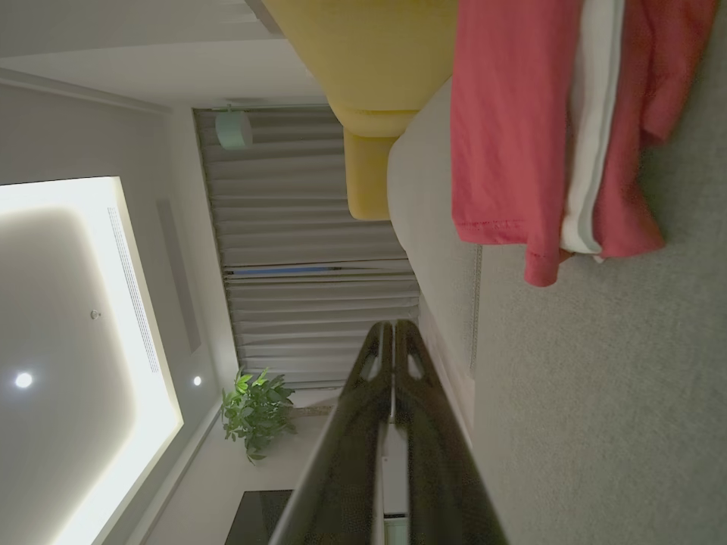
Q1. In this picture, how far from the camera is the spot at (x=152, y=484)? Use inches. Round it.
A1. 117 in

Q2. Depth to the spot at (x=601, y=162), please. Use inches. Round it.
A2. 6 in

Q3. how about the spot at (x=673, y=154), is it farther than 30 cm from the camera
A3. no

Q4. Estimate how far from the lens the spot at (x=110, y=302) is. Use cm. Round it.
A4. 299 cm

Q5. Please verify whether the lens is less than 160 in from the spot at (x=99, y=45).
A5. yes

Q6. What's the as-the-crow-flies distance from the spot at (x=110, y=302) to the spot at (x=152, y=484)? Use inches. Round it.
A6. 59 in

